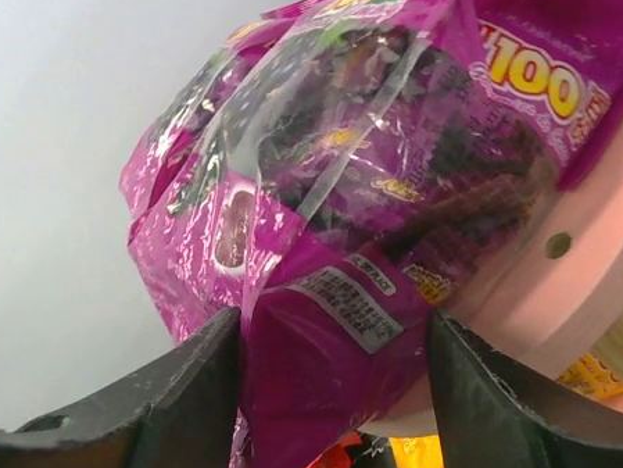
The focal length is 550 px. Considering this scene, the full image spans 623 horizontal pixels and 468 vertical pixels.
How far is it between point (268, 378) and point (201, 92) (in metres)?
0.20

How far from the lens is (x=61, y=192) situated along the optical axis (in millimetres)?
810

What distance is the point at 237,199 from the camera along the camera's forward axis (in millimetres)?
161

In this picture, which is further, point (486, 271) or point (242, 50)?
point (242, 50)

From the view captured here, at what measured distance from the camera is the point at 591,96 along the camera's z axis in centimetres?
15.0

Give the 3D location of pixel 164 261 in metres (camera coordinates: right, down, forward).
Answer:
(-0.052, 0.010, 0.197)

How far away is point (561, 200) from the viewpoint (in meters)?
0.15

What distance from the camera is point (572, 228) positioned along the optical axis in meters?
0.14

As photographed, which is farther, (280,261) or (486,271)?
(486,271)

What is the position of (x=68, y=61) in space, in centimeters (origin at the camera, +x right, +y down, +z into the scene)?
(-32.5, -23.0, 74.7)

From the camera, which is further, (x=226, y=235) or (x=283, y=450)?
(x=226, y=235)

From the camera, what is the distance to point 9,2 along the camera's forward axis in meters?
0.70

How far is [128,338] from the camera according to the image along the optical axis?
928 mm

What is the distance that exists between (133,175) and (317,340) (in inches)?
10.29

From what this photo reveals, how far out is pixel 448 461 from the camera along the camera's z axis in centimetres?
10.6

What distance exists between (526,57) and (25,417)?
3.356 ft

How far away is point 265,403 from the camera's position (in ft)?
0.44

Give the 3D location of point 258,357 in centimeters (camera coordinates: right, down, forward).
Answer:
(-1.3, 3.0, 13.2)

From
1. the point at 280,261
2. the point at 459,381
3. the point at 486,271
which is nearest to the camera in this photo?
the point at 459,381

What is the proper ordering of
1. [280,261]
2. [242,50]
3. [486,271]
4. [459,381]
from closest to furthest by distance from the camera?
[459,381], [280,261], [486,271], [242,50]

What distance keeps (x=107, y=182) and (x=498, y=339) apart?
771 mm

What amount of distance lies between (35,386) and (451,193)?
0.96 meters

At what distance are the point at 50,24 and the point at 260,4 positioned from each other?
27.6 centimetres
